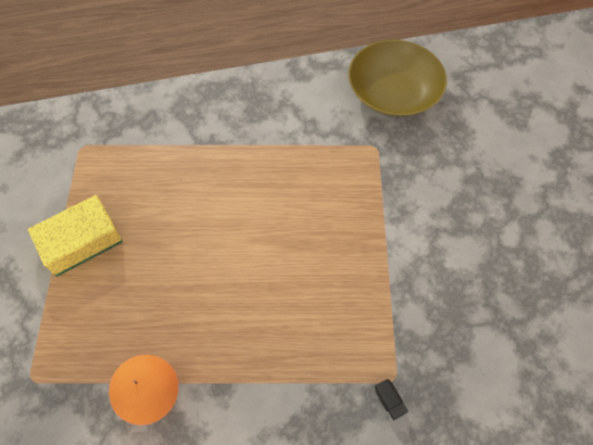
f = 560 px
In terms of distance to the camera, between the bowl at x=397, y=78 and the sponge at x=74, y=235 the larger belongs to the bowl.
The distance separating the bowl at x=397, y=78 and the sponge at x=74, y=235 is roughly 20.4 inches.
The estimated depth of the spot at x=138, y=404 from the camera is 22.6 inches.
